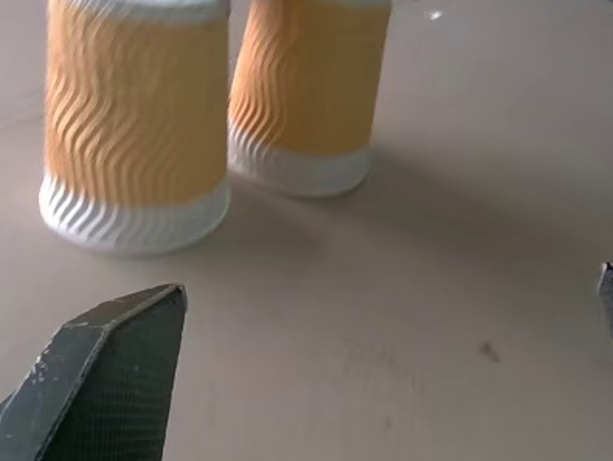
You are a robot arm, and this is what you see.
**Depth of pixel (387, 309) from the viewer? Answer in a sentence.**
The camera sees pixel (387, 309) at a depth of 8.9 inches.

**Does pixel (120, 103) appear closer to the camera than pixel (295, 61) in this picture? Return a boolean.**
True

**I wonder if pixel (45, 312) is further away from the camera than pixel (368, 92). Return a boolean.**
False

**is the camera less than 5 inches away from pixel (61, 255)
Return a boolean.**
False

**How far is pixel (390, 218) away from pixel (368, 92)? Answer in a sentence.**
From pixel (390, 218) to pixel (368, 92) it is 2.2 inches.

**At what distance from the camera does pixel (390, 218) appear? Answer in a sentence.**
In camera coordinates, pixel (390, 218) has a depth of 10.8 inches.

